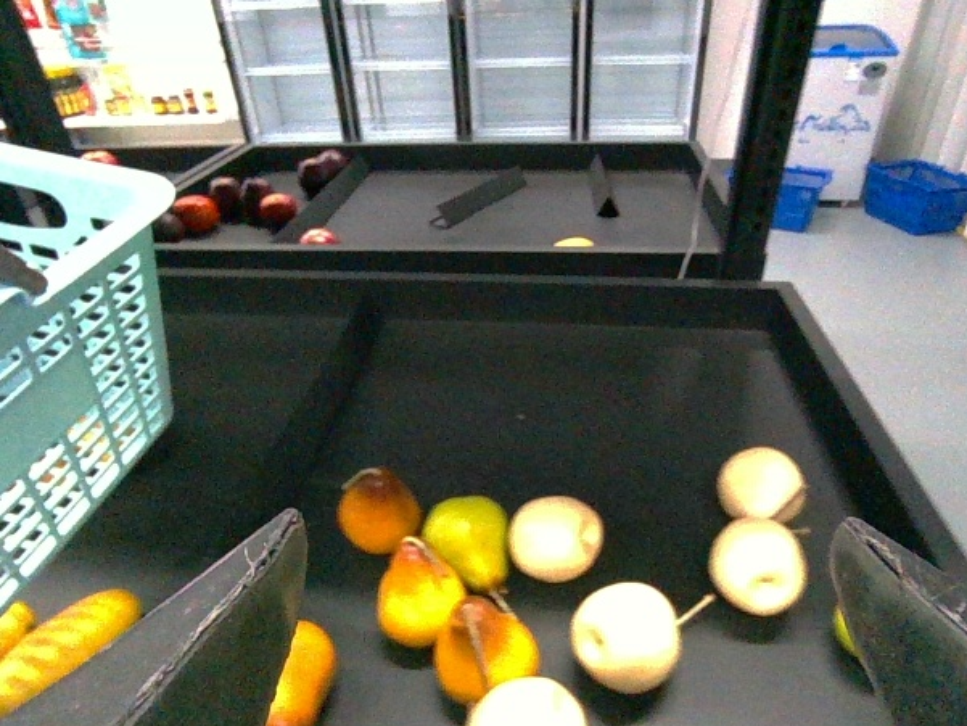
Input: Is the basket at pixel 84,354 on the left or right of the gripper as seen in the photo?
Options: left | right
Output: left
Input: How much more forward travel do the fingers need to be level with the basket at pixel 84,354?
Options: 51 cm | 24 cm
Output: 24 cm
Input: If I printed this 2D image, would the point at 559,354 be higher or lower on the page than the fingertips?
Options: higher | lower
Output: higher
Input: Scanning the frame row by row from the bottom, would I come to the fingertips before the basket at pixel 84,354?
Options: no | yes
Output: yes
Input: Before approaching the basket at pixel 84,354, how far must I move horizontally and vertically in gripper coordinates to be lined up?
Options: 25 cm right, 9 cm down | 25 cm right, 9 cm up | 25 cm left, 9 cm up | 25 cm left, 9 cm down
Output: 25 cm left, 9 cm down
